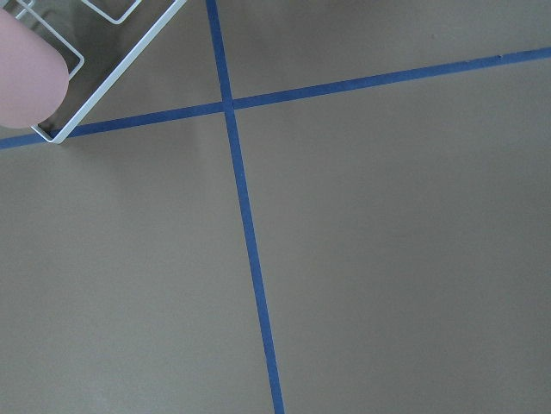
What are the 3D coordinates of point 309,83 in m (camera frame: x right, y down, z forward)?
(0.032, -0.122, 0.387)

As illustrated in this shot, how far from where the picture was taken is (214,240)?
396 millimetres

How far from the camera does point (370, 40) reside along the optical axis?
38.4 centimetres

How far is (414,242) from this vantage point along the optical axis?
1.296 ft

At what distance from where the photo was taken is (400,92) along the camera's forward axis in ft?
1.270

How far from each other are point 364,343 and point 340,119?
22.3 cm

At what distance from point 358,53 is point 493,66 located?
131 millimetres

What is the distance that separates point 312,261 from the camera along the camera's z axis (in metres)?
0.397

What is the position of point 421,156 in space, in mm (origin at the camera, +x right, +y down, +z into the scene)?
(142, -51, 390)

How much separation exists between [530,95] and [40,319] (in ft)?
1.746

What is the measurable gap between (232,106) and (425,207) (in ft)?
0.697

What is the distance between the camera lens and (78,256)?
0.397 metres

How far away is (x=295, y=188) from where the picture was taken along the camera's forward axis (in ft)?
1.289

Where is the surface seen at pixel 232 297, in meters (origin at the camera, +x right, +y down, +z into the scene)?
(-0.044, 0.088, 0.399)

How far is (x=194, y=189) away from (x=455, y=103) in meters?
0.267

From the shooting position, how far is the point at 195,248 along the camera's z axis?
39.7cm

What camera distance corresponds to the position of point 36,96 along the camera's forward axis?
308 mm

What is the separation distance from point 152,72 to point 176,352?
0.909ft
